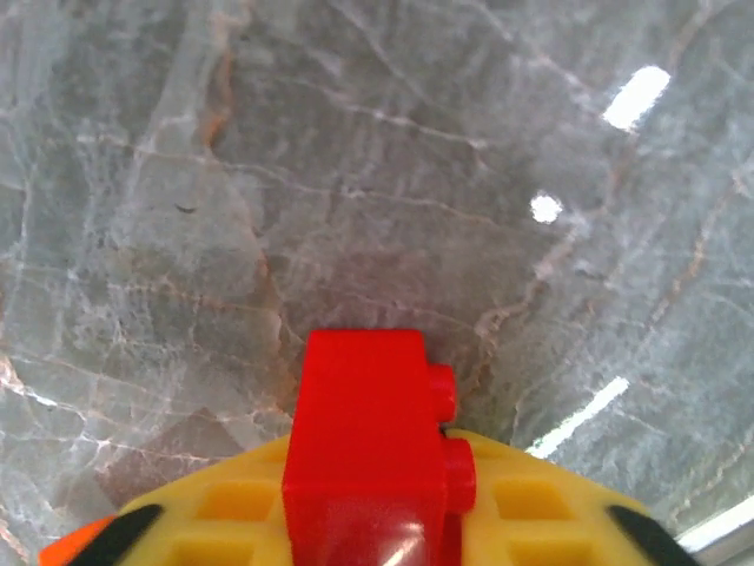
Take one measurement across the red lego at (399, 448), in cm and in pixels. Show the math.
Actual size: about 2.6 cm
Edges: (289, 448), (469, 448)
Apparent size = 469 - 289 = 180 px
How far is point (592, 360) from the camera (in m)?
0.080
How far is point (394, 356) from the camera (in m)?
0.076
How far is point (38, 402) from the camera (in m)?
0.091
